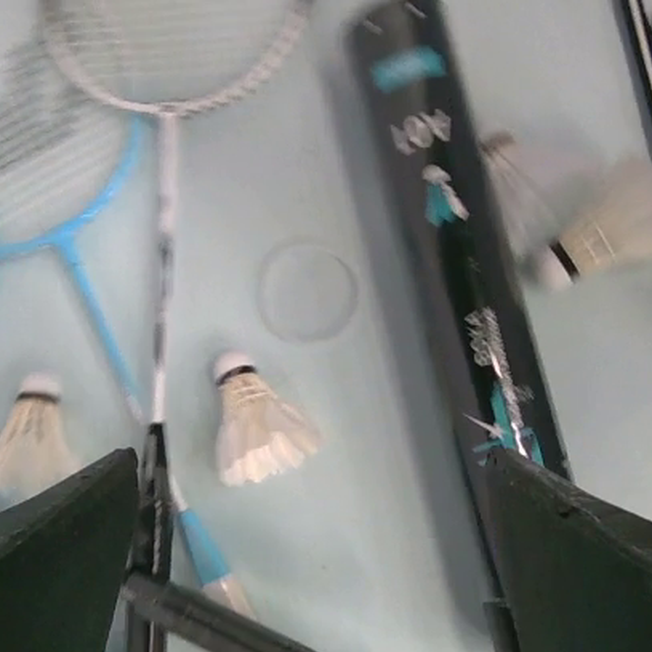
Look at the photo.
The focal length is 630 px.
Query: If I want to set a napkin beside the silver-white racket at (165,60) on the side facing the white shuttlecock at (266,439), which side of the silver-white racket at (165,60) is that in the image, left or right?
A: right
B: left
Result: A
Query: From the camera's viewpoint, should the white shuttlecock at (266,439) be moved right or left to close the sideways gap to the silver-white racket at (165,60)?
A: left
B: right
Result: A
Query: Reading the photo as a north-up map, which of the white shuttlecock at (266,439) or the silver-white racket at (165,60) would you reach first when walking in from its southern edge?
A: the silver-white racket
B: the white shuttlecock
Result: B
